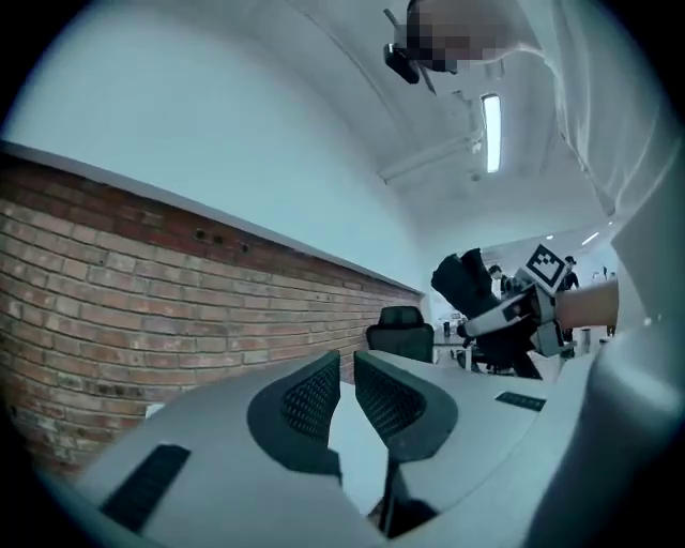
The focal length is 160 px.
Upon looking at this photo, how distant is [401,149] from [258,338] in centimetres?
267.3

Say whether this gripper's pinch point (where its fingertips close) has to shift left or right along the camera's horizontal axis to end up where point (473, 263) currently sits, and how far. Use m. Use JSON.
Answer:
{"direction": "right", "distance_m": 0.203}

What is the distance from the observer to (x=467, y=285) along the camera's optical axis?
0.226 meters

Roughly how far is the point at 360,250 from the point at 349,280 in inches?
9.30

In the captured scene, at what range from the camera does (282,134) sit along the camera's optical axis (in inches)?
28.23

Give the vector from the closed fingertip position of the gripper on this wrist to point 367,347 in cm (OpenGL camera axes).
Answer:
(18.4, -55.3, -112.9)

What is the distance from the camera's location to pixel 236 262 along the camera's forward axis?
60.0cm

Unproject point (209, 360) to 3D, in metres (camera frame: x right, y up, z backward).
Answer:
(-0.491, -0.318, -0.445)

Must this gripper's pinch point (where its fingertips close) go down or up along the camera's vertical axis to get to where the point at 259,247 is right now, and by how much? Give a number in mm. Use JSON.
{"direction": "up", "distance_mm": 171}

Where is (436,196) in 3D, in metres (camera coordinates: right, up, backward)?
(1.821, 1.519, -2.772)

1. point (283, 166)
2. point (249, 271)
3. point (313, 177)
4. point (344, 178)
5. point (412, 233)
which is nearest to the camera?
point (249, 271)

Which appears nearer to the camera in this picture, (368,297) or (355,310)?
(355,310)

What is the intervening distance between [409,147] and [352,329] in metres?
2.448

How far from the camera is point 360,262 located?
3.701 feet

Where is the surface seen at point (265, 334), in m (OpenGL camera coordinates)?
(-0.345, -0.272, -0.648)

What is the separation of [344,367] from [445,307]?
14.854 ft

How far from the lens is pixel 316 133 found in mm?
980

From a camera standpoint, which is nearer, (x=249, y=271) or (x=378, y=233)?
(x=249, y=271)

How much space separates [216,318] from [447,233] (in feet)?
12.088

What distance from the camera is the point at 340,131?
1309mm

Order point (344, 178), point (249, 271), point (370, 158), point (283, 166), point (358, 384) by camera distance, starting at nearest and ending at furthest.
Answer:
point (358, 384) → point (249, 271) → point (283, 166) → point (344, 178) → point (370, 158)

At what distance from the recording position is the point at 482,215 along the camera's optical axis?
2.557 metres

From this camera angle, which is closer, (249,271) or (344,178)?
(249,271)

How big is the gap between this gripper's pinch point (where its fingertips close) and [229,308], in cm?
64.1

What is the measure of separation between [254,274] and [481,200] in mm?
4049

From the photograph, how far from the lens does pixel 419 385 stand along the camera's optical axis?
0.062 meters

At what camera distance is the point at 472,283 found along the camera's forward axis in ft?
0.722
